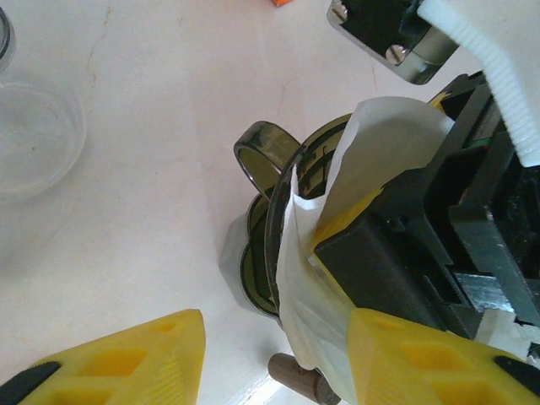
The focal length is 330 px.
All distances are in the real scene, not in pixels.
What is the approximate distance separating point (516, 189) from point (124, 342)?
0.330ft

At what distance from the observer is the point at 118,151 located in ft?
0.866

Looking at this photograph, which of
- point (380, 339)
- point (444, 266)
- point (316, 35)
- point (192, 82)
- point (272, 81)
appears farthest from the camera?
point (316, 35)

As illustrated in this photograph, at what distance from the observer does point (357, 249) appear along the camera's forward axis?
11.2cm

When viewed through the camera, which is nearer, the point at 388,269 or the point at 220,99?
the point at 388,269

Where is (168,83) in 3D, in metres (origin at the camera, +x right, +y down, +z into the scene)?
(-0.088, -0.103, 0.286)

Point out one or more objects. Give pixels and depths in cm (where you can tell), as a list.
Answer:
- clear glass dish [35, 135]
- short brown wooden stick [294, 380]: 21.3 cm
- white paper coffee filter [337, 210]: 12.8 cm
- dripper [270, 253]

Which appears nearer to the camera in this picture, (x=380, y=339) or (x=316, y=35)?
(x=380, y=339)

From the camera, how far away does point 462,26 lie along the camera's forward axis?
7.1 cm

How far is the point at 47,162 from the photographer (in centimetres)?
24.8

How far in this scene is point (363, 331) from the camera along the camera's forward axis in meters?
0.079

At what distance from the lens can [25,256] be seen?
233 millimetres

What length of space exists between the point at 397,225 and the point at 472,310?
0.043 m

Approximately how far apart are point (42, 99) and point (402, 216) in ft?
0.923

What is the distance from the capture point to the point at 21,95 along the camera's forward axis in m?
0.253

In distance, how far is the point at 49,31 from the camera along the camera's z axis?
26.8 centimetres

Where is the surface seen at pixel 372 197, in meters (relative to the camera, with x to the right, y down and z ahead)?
(0.035, -0.002, 0.115)

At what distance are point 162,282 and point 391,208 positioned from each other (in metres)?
0.203
